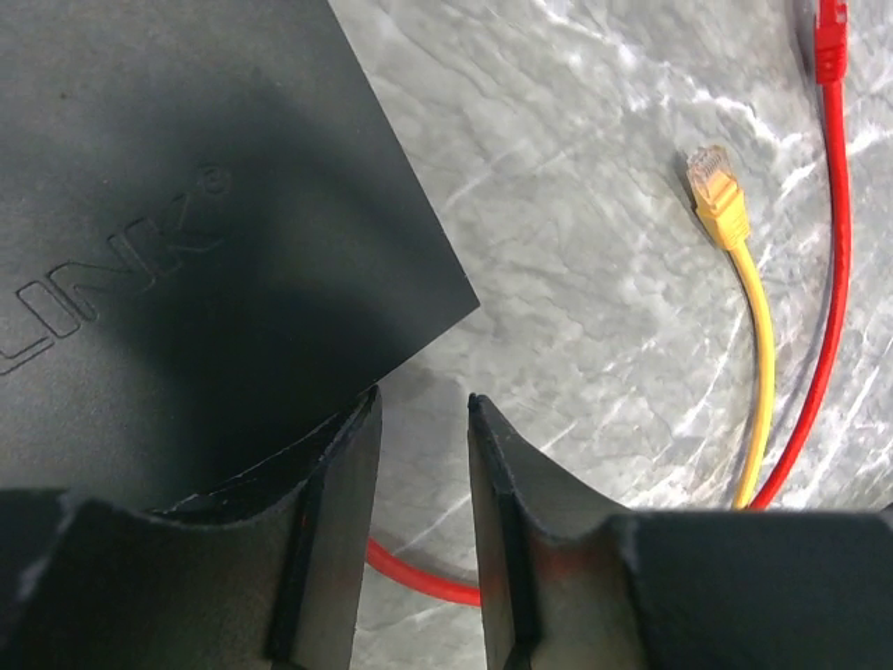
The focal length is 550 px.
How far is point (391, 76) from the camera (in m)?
0.133
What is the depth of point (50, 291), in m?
0.110
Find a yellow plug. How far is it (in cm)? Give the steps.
Pixel: (720, 210)
Edges: (706, 148), (732, 248)
Size in the image = √((732 - 706)² + (248 - 148)²) = 103 px
True size ≈ 3.6 cm
Depth = focal length · true size / size in the image = 550 · 3.6 / 103 = 19.2 cm
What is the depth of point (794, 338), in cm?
24.2
